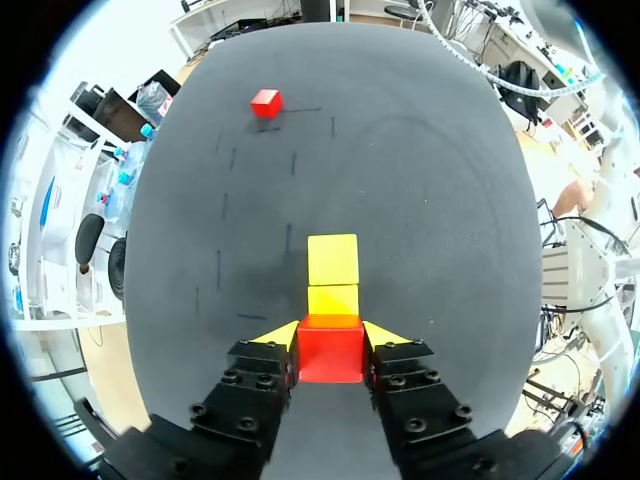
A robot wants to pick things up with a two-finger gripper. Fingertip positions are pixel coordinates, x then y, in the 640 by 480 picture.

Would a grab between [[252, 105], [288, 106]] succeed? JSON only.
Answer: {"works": true}

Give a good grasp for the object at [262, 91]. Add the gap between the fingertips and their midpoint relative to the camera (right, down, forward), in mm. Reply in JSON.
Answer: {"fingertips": [[244, 112], [285, 116]], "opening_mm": 68, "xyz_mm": [-92, -181, 241]}

